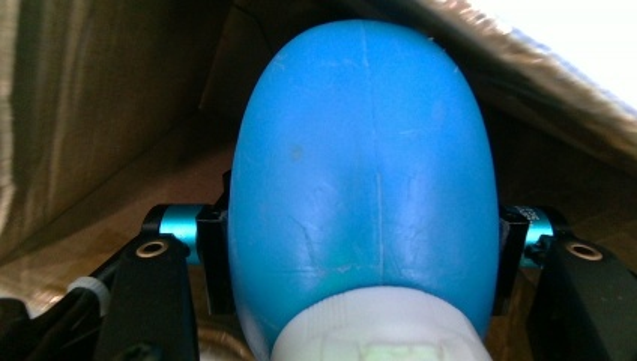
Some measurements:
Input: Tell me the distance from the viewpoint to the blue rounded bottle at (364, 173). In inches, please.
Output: It's about 2.6 inches away.
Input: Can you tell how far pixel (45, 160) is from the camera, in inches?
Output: Roughly 3.1 inches from the viewpoint.
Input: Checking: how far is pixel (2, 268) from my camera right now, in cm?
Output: The camera is 7.7 centimetres from pixel (2, 268).
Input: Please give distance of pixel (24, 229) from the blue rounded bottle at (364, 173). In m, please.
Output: My estimate is 0.085 metres.
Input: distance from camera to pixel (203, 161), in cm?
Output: About 16.3 centimetres.
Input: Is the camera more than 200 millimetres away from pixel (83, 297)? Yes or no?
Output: no
